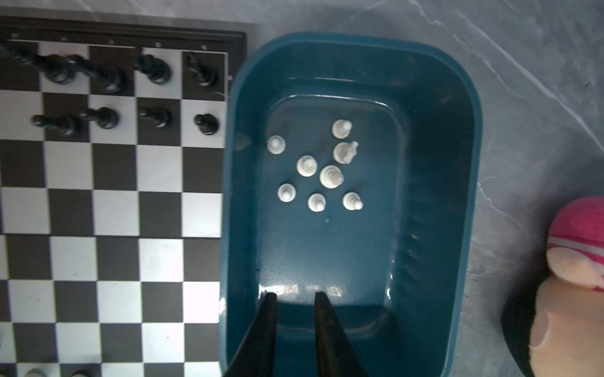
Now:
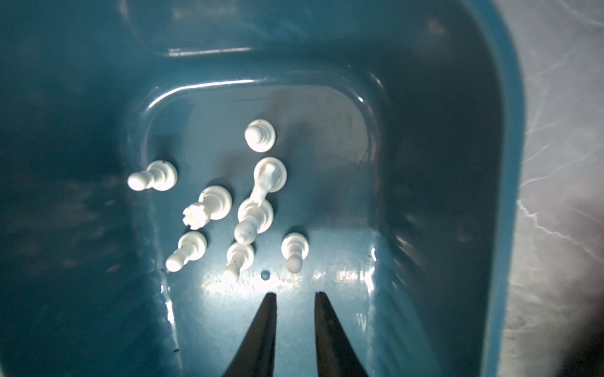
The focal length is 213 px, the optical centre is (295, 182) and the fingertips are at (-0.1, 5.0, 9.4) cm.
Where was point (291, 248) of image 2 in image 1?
[352, 199]
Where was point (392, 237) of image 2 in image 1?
[411, 199]
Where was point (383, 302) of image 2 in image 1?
[402, 243]
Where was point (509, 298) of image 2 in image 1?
[475, 252]
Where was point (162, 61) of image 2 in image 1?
[291, 80]
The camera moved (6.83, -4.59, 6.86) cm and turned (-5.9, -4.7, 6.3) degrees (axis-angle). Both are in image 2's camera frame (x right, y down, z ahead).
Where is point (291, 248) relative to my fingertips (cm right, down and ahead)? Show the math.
Same point in image 1: (352, 199)
Lens distortion: small
Without the rotation = (352, 199) rotated by (5.9, 4.7, -6.3) degrees = (371, 170)
Disparity in x = 371 - 291 = 80 px
Pixels from centre = 371 - 295 = 76 px
Depth = (focal length * move right - pixels from centre * move ahead) / disparity = (213 * 6.83 - 76 * 6.86) / 80 = (1454.79 - 521.36) / 80 = 933.43 / 80 = 11.7 cm
Right of the camera ~ -0.2 cm
Down from the camera ~ 3.4 cm
Offset = (right, down, depth) - fingertips = (-0.2, 3.4, 11.7) - (-0.1, 5.0, 9.4) = (-0.1, -1.6, 2.3) cm
Would the fingertips close on that exact spot? no
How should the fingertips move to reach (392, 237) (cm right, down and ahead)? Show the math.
Same point in image 1: (411, 199)
Lens distortion: small
Without the rotation = (411, 199) rotated by (5.9, 4.7, -6.3) degrees = (435, 163)
Disparity in y = 163 - 237 = -74 px
Pixels from centre = 163 - 182 = -19 px
Depth = (focal length * move down - pixels from centre * move ahead) / disparity = (213 * (-4.59) - (-19) * 6.86) / (-74) = (-977.67 - (-130.34)) / (-74) = -847.33 / (-74) = 11.5 cm
Right of the camera ~ 5.3 cm
Down from the camera ~ 2.8 cm
Offset = (right, down, depth) - fingertips = (5.3, 2.8, 11.5) - (-0.1, 5.0, 9.4) = (5.4, -2.2, 2.1) cm
Would the fingertips close on that exact spot? no
